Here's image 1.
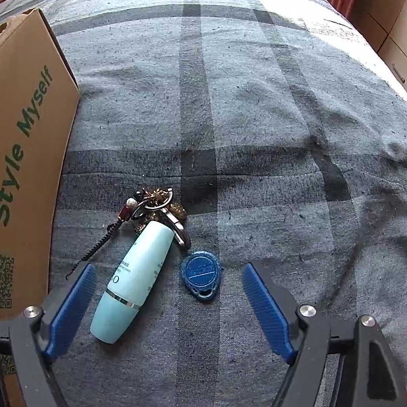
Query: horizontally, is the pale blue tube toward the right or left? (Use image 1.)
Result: Left.
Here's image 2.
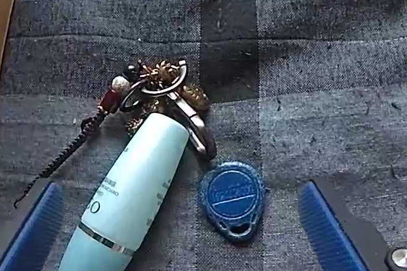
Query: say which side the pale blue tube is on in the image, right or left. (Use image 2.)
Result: Left.
